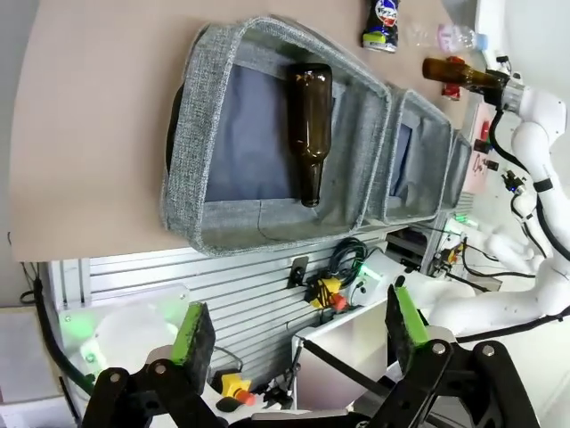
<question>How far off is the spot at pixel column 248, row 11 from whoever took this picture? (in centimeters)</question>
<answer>~30.4 cm</answer>
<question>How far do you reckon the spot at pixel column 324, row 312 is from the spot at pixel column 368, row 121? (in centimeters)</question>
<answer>~70.0 cm</answer>
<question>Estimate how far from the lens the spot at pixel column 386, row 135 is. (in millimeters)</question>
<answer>~463 mm</answer>
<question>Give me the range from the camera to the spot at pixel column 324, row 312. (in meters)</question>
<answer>~0.995 m</answer>
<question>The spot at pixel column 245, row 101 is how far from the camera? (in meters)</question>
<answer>~0.344 m</answer>
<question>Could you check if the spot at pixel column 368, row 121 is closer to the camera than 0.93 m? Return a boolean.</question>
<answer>true</answer>
